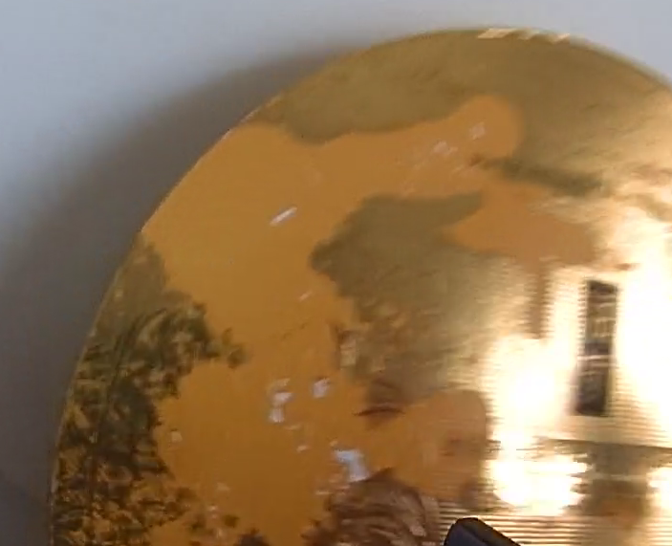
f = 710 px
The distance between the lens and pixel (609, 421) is 246 millimetres.
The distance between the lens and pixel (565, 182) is 248 millimetres.
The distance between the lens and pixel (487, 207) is 239 millimetres.
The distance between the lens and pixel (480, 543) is 122 millimetres.
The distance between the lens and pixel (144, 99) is 254 millimetres.
